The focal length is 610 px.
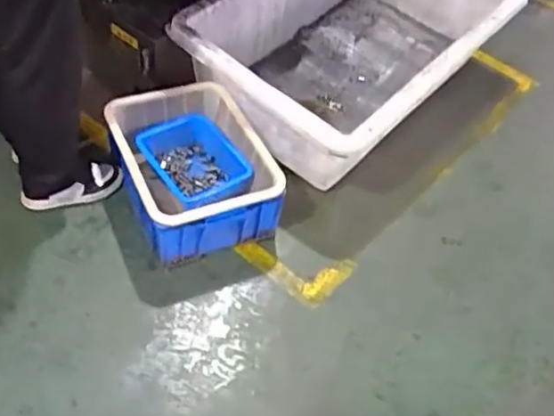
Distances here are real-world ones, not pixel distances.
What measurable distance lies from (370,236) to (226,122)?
51.7cm

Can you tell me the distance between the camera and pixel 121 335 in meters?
1.447

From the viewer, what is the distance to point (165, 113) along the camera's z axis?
1740mm

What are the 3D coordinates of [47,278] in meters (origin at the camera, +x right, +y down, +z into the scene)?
(-0.574, 0.176, 1.527)

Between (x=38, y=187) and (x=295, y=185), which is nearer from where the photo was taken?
(x=38, y=187)

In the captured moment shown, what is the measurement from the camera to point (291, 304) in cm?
157.0

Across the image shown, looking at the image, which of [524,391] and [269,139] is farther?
[269,139]

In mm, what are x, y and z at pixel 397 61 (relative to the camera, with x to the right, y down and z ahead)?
(424, -516, 2132)

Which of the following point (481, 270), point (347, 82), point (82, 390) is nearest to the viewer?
point (82, 390)

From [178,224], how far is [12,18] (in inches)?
22.51

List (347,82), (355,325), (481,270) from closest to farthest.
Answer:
1. (355,325)
2. (481,270)
3. (347,82)

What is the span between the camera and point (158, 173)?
169.5cm

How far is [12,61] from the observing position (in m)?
1.363

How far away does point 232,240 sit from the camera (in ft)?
5.398

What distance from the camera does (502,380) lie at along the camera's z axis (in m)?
1.499

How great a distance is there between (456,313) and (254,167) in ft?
2.218

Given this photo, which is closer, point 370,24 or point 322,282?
point 322,282

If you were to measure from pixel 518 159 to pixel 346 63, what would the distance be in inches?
26.89

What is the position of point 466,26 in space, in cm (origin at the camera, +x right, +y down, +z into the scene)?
(69.4, -66.6, 222.4)

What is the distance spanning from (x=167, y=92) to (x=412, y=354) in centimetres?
99.8

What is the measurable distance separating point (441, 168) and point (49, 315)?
4.098 feet

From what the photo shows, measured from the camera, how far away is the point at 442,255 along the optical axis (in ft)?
5.734

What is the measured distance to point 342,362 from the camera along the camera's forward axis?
1453 mm
